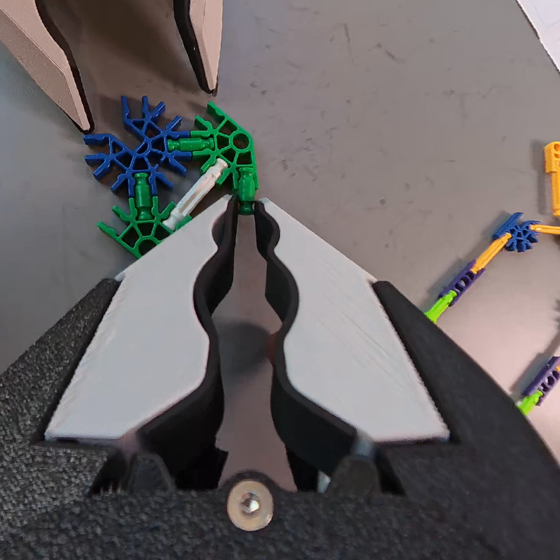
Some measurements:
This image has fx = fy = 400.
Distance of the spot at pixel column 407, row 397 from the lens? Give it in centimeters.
7.4 centimeters from the camera.
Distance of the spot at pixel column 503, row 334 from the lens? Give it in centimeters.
18.3 centimeters from the camera.
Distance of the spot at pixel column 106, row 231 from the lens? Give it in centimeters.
13.6 centimeters from the camera.
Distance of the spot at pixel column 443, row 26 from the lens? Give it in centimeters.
18.3 centimeters from the camera.
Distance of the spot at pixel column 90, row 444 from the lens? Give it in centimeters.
6.4 centimeters from the camera.
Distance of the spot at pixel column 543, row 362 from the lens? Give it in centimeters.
18.7 centimeters from the camera.
